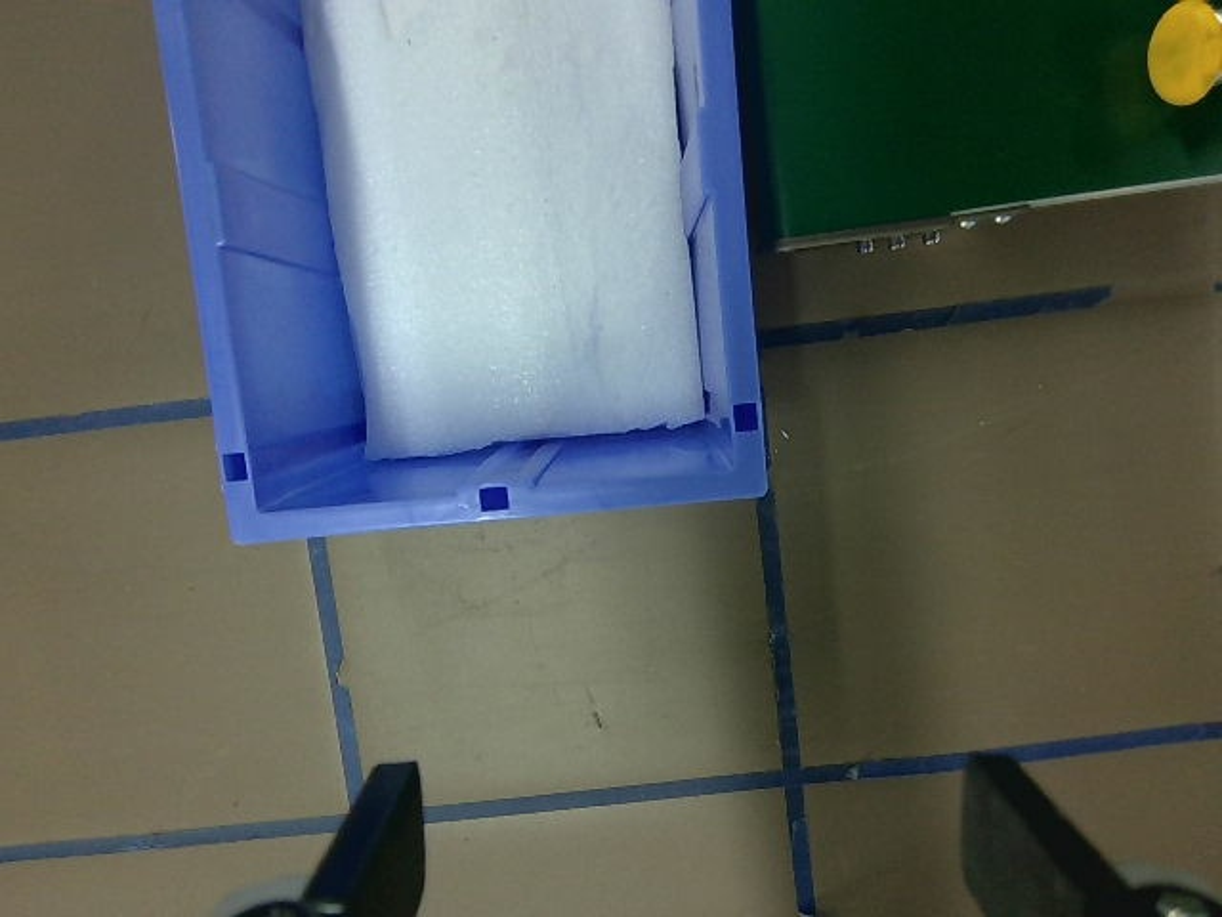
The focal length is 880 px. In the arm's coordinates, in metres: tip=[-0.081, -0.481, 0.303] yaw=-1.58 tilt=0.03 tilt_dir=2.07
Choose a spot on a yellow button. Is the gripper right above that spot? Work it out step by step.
Yellow button: pixel (1186, 42)
Spot straight below the gripper: (656, 500)
Gap right in the picture: about 0.211 m
Gap up in the picture: about 0.199 m
Picture right, in the arm's axes = (cos(yaw), sin(yaw)) = (cos(-1.58), sin(-1.58)) = (-0.009, -1.000)
Picture up, in the arm's axes = (-sin(yaw), cos(yaw)) = (1.000, -0.009)
Move = gap right * picture right + gap up * picture up = 0.211 * (-0.009, -1.000) + 0.199 * (1.000, -0.009) = (0.197, -0.213) m
New position = tip + move = (-0.081, -0.481) + (0.197, -0.213) = (0.116, -0.694) m
Distance to move = sqrt(0.197^2 + (-0.213)^2) = 0.290 m
Lined up (within 0.02 m)? 0.290 >= 0.02, so no
